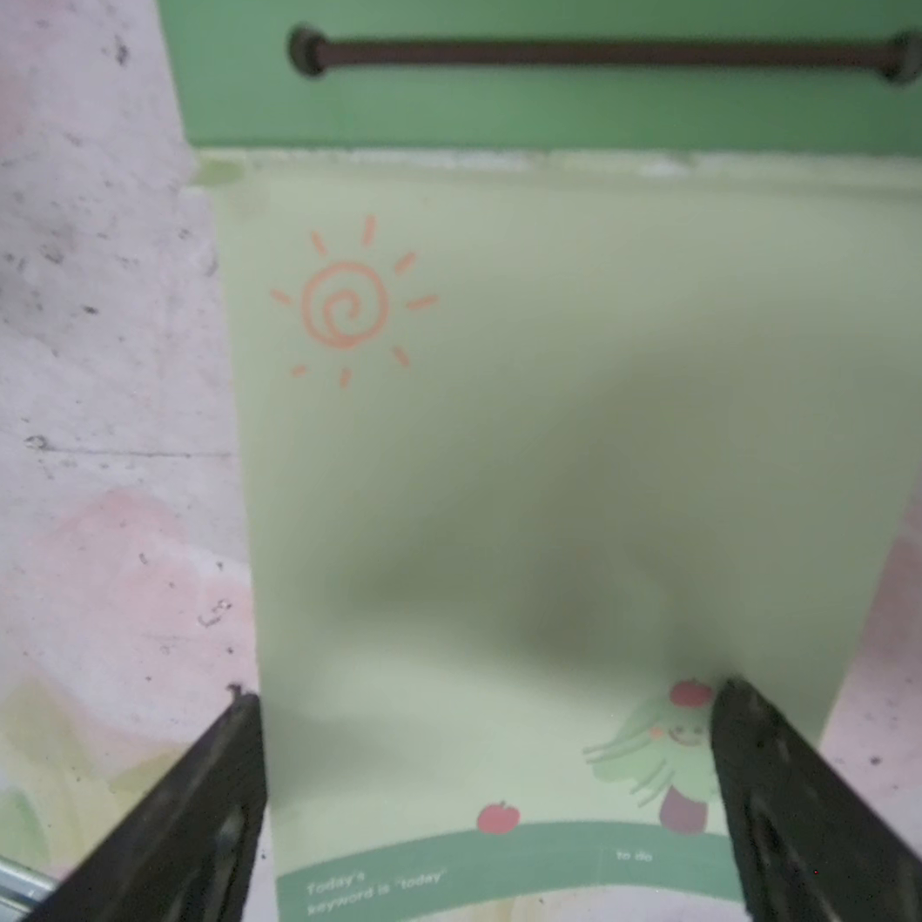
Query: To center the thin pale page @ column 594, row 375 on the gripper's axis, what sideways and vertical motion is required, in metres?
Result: right: 0.013 m and up: 0.056 m
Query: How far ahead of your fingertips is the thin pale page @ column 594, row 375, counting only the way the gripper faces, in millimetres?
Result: 6 mm
